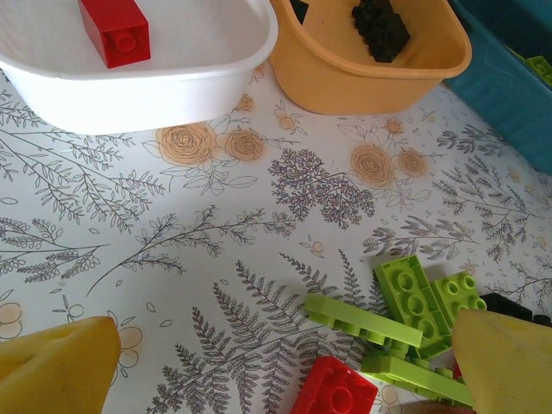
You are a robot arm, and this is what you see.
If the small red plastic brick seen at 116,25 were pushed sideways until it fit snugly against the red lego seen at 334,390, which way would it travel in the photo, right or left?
Right

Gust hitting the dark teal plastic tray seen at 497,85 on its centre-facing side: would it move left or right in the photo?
Right

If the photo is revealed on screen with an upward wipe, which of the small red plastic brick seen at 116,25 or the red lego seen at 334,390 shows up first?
The red lego

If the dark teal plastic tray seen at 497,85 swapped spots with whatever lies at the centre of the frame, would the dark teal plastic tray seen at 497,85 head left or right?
Left

